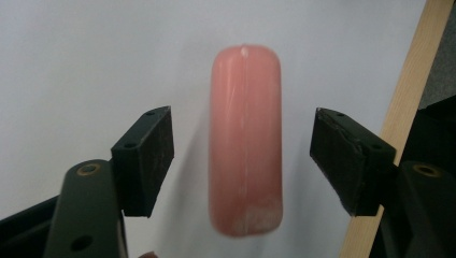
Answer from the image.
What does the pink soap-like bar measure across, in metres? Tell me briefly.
Somewhere near 0.029 m.
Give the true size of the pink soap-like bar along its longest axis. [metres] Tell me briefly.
Roughly 0.075 m.
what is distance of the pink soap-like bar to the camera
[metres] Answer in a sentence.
Its depth is about 0.088 m.
